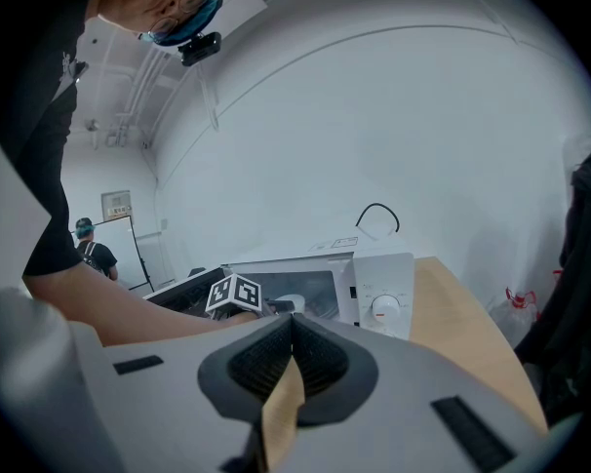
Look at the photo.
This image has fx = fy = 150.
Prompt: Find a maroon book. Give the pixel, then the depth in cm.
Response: I don't see a maroon book.

Prompt: What's the straight distance from pixel column 167, row 282 over to the control dial at column 385, row 305 in cm? Answer in a sentence.
Response: In the real scene, pixel column 167, row 282 and the control dial at column 385, row 305 are separated by 268 cm, point to point.

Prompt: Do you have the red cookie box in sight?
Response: nope

Prompt: What's the z-distance of pixel column 281, row 195 from the camera in cm? Answer in a sentence.
Response: Seen from the camera, pixel column 281, row 195 lies at a depth of 84 cm.

Prompt: Between pixel column 268, row 171 and pixel column 178, row 140, which is further from where the shot was taken? Answer in a sentence.
Response: As for pixel column 178, row 140 and pixel column 268, row 171, the farther away is pixel column 178, row 140.

